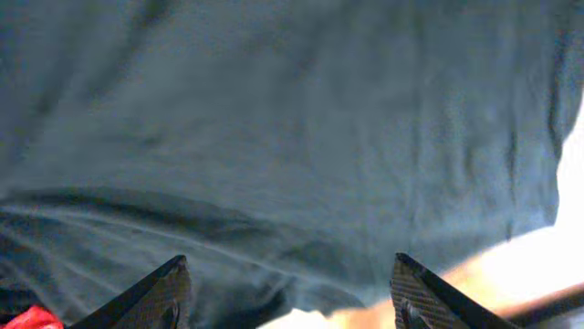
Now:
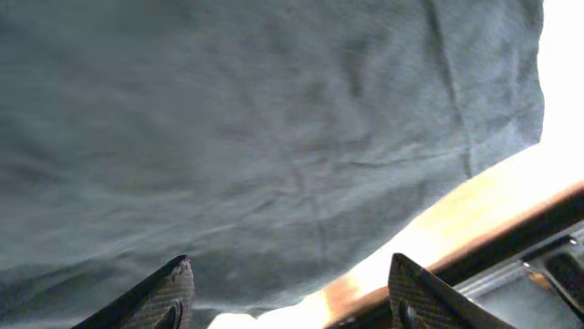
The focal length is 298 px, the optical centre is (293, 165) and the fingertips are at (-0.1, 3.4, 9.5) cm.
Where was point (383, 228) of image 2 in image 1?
[447, 262]
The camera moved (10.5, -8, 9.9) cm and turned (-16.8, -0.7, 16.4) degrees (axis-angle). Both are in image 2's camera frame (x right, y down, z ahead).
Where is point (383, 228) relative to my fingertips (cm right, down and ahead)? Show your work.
Match in image 1: (447, 262)
Lens distortion: small
With the camera's turn undone = (447, 262) rotated by (16.8, 0.7, -16.4) degrees = (456, 127)
Parallax in y = 127 - 228 = -101 px
Pixels from centre = 127 - 165 = -38 px
Depth = (focal length × move down - pixels from centre × move ahead) / parallax = (298 × (-8) - (-38) × 9.9) / (-101) = (-2384 - (-376.2)) / (-101) = -2007.8 / (-101) = 19.9 cm
Right of the camera ≈ 6.1 cm
Down from the camera ≈ 4.3 cm
Offset = (right, down, depth) - fingertips = (6.1, 4.3, 19.9) - (-0.1, 3.4, 9.5) = (6.2, 0.9, 10.4) cm
If I closed now, would that point be between the fingertips? no
